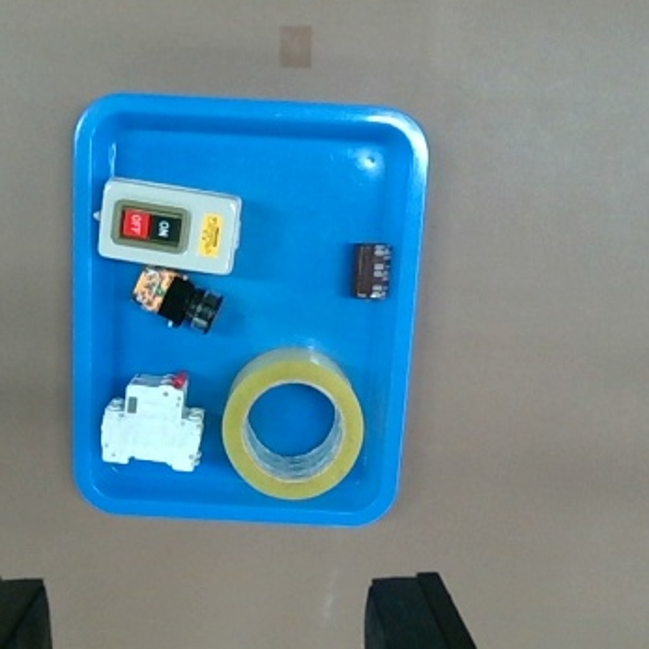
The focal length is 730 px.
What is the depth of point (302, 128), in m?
0.546
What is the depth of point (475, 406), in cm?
60.3
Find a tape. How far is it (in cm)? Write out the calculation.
Location: (296, 477)
Opposite edges: (293, 348), (293, 498)
Size in the image = 498 - 348 = 150 px
Real size: about 11.8 cm
Depth = focal length * real size / size in the image = 730 * 11.8 / 150 = 57.4 cm
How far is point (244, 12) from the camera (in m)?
0.539
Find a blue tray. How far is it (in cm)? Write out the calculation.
Location: (330, 178)
Opposite edges: (231, 518), (254, 102)
Size in the image = sqrt((254 - 231)^2 + (518 - 102)^2) = 417 px
Real size: about 32.9 cm
Depth = focal length * real size / size in the image = 730 * 32.9 / 417 = 57.6 cm
